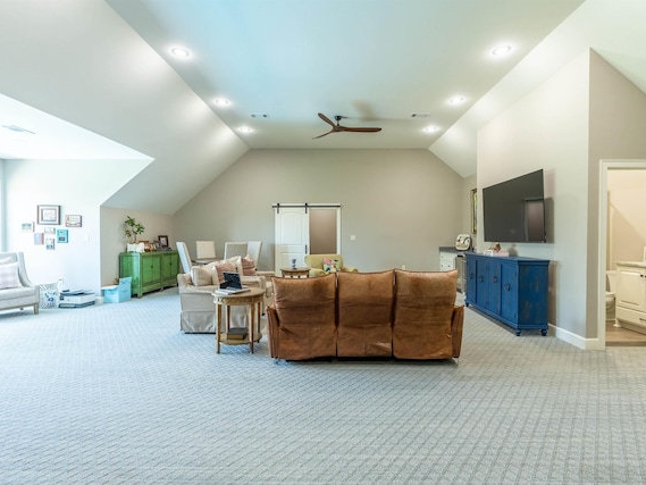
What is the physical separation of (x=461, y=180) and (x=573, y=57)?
5.24 metres

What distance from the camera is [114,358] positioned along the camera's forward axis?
3.72m

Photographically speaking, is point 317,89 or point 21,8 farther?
point 317,89

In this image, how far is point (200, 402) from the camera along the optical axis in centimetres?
271

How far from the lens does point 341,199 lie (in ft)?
30.1

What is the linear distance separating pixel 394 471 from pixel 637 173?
5.90 m

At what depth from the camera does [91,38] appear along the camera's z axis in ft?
11.9

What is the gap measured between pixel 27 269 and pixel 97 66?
4.91 meters

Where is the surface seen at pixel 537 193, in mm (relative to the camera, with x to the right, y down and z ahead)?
(2787, -633, 4432)

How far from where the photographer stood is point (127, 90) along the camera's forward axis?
4577 mm

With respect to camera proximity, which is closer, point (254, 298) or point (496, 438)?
point (496, 438)

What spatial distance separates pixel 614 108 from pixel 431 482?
4.33 m

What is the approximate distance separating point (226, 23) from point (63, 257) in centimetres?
566

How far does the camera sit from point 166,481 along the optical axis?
1.84 m

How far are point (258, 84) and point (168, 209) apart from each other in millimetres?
5080

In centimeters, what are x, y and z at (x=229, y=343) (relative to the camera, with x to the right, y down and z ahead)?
(-102, 112, 385)

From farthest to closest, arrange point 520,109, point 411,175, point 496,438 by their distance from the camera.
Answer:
point 411,175 > point 520,109 > point 496,438

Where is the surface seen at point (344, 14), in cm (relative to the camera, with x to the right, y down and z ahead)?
(22, -231, 350)

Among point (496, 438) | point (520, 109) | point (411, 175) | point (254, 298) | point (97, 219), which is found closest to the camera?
point (496, 438)

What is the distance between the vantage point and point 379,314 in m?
3.42

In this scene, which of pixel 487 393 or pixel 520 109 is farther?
pixel 520 109

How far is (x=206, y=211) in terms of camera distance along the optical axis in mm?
9400

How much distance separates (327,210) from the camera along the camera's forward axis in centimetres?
1027
